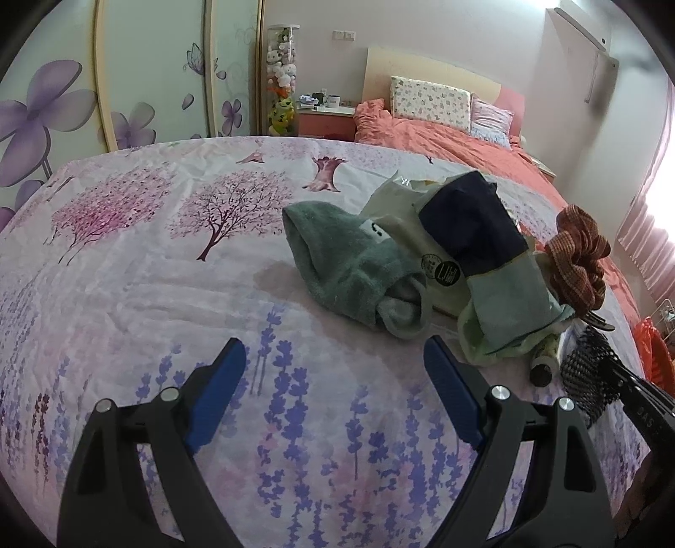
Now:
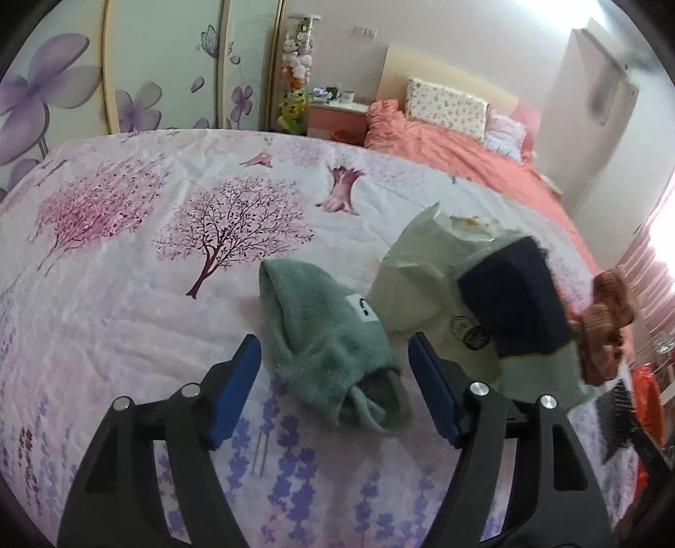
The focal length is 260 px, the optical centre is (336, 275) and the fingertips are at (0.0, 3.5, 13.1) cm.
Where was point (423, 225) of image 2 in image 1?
[386, 187]
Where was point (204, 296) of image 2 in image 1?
[212, 259]
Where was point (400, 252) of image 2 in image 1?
[370, 211]
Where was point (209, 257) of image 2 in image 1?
[215, 231]
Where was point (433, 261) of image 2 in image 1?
[397, 212]
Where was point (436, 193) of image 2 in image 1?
[412, 171]
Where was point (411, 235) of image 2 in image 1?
[377, 197]
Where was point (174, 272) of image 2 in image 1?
[186, 245]
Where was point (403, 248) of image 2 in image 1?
[371, 208]
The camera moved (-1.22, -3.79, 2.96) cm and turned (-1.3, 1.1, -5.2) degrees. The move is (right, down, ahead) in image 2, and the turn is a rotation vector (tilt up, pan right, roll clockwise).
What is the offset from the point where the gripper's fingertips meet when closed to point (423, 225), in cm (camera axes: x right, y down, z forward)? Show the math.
In image 1: (386, 187)
Lens distortion: too large to triangulate
Depth ~ 15.1 cm
Right of the camera ~ 5.3 cm
Down from the camera ~ -3.0 cm
Offset = (right, down, depth) - fingertips = (5.3, -3.0, 15.1) - (0.0, 3.5, 13.1) = (5.3, -6.5, 2.0) cm
Between the fingers? no
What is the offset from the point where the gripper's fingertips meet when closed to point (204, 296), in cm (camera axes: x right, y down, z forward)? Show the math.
In image 1: (212, 259)
Lens distortion: too large to triangulate
Depth ~ 14.5 cm
Right of the camera ~ -8.1 cm
Down from the camera ~ 1.3 cm
Offset = (right, down, depth) - fingertips = (-8.1, 1.3, 14.5) - (0.0, 3.5, 13.1) = (-8.1, -2.2, 1.4) cm
Between the fingers? no
